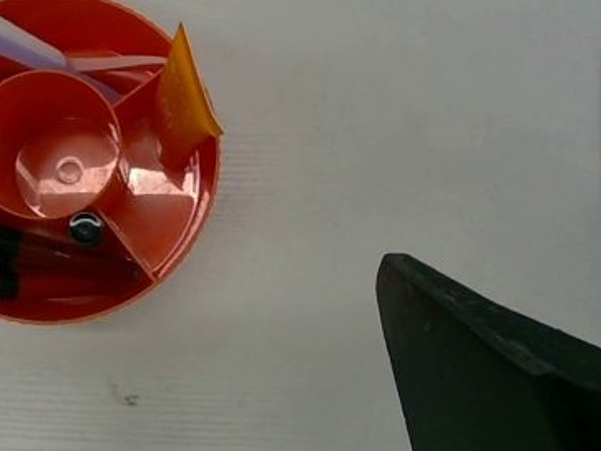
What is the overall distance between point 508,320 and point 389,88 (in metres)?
0.318

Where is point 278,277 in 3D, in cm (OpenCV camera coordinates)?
(-1.4, 3.0, 38.3)

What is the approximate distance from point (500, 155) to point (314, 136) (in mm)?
118

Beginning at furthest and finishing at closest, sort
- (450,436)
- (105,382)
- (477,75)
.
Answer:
(477,75) > (105,382) > (450,436)

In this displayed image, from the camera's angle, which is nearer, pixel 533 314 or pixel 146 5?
pixel 146 5

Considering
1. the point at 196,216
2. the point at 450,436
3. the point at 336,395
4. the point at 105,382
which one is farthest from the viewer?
the point at 336,395

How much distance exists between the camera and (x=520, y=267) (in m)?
0.418

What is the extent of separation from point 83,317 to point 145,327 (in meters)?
0.098

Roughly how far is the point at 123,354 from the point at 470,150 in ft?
0.795

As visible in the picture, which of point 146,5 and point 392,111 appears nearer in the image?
point 146,5

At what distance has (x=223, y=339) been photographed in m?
0.374

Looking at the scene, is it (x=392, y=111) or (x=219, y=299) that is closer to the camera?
(x=219, y=299)

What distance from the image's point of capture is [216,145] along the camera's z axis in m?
0.284

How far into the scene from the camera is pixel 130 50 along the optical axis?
294 millimetres

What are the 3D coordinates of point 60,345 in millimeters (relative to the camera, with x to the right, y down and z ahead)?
(-134, 68, 353)

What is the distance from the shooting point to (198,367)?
37.0cm

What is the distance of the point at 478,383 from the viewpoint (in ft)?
0.329

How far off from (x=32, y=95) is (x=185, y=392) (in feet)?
0.619

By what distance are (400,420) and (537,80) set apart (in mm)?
227

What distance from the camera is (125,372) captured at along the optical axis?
0.361 meters

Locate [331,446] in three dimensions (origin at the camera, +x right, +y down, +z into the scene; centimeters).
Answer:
(1.7, 12.7, 38.5)

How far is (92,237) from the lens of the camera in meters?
0.250

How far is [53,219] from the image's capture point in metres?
0.248
